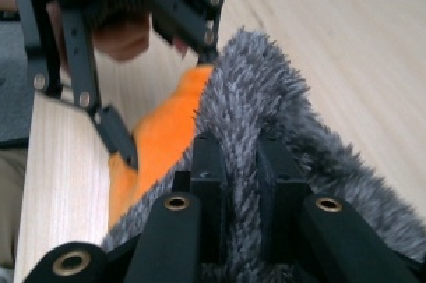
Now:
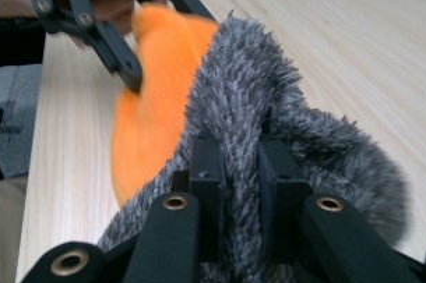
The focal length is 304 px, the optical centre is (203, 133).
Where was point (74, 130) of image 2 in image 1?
[74, 119]
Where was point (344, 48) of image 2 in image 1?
[342, 64]
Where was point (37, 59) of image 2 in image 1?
hidden
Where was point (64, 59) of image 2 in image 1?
hidden
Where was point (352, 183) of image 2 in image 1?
hidden
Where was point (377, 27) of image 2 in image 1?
[377, 45]
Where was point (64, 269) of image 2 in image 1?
on the gripper
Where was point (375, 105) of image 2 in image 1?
[362, 129]
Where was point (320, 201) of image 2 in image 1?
on the gripper
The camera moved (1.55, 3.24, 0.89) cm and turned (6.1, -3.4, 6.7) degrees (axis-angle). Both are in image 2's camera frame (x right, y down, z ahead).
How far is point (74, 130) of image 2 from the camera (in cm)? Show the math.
Same point in image 1: (74, 119)
Lens distortion: small
Without the rotation = (74, 119) rotated by (-6.1, 3.4, -6.7) degrees = (96, 165)
Disparity in y = 165 − 130 = 35 px
Pixels from centre = 165 − 133 = 32 px
Depth = (focal length × move down − pixels from centre × move ahead) / disparity = (304 × 3.24 − 32 × 0.89) / 35 = (984.96 − 28.48) / 35 = 956.48 / 35 = 27.3 cm
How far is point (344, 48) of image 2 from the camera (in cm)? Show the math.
Same point in image 1: (342, 64)
Lens distortion: small
Without the rotation = (342, 64) rotated by (-6.1, 3.4, -6.7) degrees = (354, 79)
Disparity in y = 79 − 48 = 31 px
Pixels from centre = 79 − 133 = -54 px
Depth = (focal length × move down − pixels from centre × move ahead) / disparity = (304 × 3.24 − (-54) × 0.89) / 31 = (984.96 − (-48.06)) / 31 = 1033.02 / 31 = 33.3 cm
